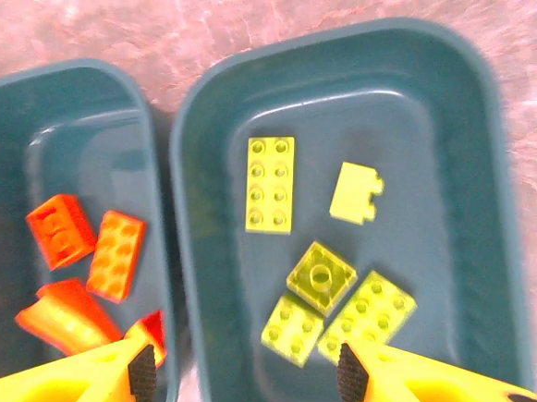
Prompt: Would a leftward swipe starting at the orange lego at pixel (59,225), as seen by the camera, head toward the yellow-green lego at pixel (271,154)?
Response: no

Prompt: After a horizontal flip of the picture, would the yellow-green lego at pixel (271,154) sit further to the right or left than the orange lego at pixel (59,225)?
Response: left

